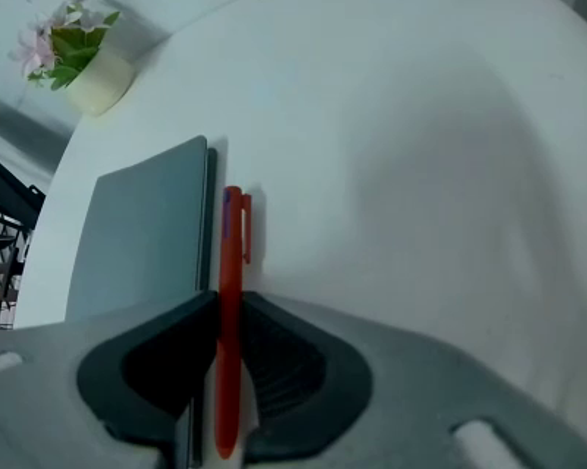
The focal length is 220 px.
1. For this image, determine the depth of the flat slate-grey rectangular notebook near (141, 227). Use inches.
5.3 in
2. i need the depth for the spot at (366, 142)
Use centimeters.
12.6 cm
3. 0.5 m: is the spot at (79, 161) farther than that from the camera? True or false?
false
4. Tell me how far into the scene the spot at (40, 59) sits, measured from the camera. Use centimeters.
10.7 cm
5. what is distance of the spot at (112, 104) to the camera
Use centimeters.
24.6 cm
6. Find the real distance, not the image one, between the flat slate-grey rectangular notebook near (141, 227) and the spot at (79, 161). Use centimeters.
26.4 cm
